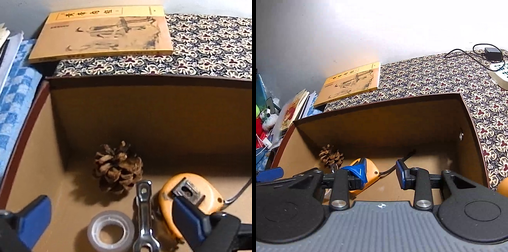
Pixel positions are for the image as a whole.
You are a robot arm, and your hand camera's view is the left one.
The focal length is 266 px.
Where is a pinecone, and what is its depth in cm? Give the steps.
Pixel: (118, 166)
Edges: (99, 184), (132, 151)
Apparent size = √((132 - 99)² + (184 - 151)²) = 47 px
True size ≈ 4.5 cm
Depth = focal length · true size / apparent size = 266 · 4.5 / 47 = 25.5 cm
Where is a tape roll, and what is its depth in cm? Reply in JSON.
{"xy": [110, 233], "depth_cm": 23.6}
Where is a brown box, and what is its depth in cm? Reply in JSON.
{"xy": [197, 112], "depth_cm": 23.6}
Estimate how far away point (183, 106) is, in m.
0.23
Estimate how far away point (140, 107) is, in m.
0.24
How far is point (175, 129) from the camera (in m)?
0.25
